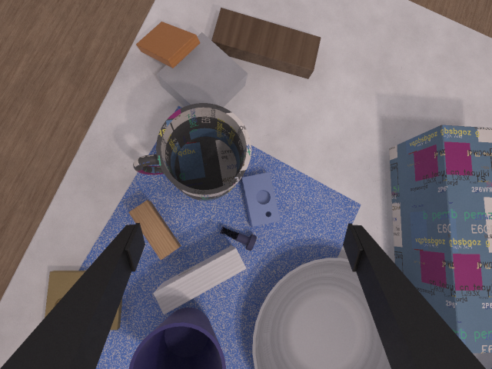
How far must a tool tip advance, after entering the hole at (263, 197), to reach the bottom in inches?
0.3
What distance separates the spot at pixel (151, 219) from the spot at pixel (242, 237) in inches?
4.1
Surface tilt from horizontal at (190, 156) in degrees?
0
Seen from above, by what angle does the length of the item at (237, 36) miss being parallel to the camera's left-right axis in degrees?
14
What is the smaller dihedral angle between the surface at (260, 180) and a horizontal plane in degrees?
0
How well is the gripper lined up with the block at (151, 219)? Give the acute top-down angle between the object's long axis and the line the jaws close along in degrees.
55
